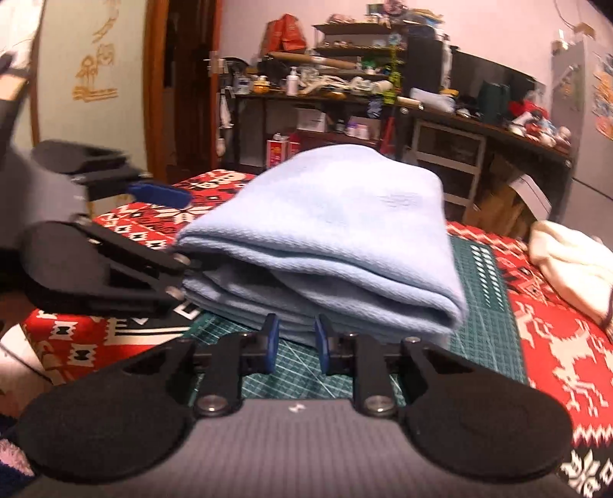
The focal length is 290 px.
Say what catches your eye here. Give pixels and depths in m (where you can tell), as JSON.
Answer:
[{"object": "cream garment", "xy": [567, 264]}, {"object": "green cutting mat", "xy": [483, 318], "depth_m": 0.250}, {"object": "red patterned cloth", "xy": [567, 345]}]

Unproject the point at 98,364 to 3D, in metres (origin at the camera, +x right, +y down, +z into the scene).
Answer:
(-0.161, 0.090, 0.175)

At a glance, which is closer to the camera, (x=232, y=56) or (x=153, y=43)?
(x=153, y=43)

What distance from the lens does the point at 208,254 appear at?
0.215 metres

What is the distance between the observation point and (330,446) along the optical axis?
4.3 cm

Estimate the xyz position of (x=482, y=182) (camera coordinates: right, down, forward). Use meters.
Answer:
(1.097, -0.423, 1.401)

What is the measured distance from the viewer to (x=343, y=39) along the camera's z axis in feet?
5.050

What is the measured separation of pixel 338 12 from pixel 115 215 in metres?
1.949

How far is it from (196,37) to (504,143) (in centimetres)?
250.1

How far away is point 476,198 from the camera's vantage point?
1.455 m

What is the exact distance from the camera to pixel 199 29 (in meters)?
1.735

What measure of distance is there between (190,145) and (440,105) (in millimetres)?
2132

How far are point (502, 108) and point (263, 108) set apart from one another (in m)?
1.722

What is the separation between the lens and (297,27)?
1516 mm

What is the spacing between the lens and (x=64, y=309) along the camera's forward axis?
0.314 ft

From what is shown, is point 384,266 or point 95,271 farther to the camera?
point 384,266

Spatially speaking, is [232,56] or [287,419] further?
[232,56]

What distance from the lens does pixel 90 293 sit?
99 millimetres
